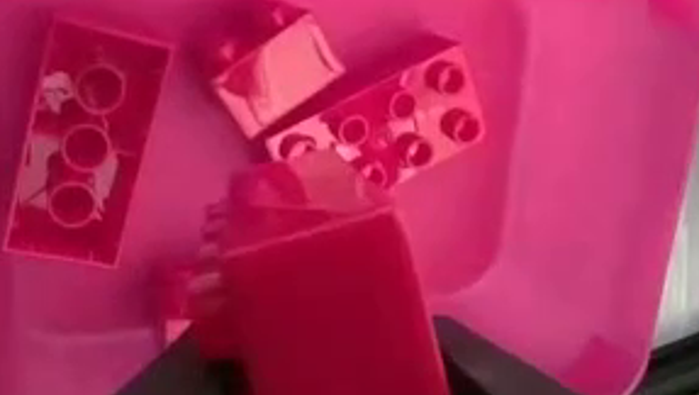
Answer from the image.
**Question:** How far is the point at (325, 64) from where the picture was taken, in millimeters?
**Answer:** 207

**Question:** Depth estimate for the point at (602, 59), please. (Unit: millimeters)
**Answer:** 247

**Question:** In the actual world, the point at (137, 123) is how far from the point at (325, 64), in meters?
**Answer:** 0.051

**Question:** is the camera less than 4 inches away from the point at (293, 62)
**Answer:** no

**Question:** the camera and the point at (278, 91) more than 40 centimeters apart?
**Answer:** no

